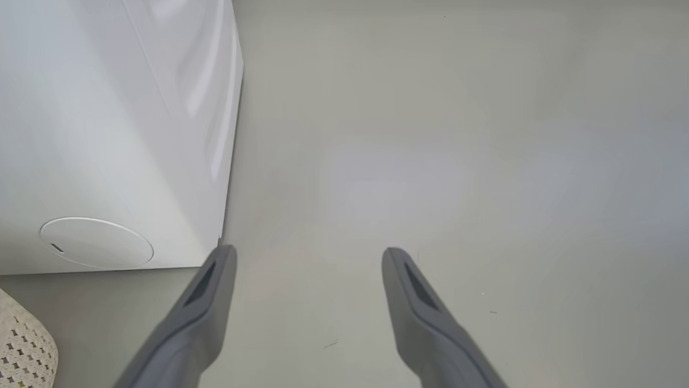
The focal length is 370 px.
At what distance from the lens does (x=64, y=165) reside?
0.255 meters

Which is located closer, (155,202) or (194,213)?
(155,202)

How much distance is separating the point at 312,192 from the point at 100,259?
0.874 feet

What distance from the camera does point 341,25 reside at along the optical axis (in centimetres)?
75.8

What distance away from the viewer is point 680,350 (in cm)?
38.2

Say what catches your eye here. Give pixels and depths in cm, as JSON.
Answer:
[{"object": "round cap", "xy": [96, 242], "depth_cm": 34.4}]

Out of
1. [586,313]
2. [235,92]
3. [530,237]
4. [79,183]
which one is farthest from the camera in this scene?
[235,92]

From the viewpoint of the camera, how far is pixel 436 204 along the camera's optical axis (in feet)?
1.599

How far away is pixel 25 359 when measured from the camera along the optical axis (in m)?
0.288

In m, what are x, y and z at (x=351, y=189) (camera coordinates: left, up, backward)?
(-0.009, 0.006, -0.501)

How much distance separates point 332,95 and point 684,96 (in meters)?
0.557

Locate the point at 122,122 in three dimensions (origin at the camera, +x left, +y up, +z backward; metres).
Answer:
(0.149, 0.049, -0.231)

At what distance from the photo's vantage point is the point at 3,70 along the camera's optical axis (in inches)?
7.43

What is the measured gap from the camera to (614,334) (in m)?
0.392

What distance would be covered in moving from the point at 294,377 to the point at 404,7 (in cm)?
74.9

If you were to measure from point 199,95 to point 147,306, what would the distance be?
243mm

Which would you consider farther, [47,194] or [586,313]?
[586,313]

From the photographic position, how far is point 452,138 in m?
0.561
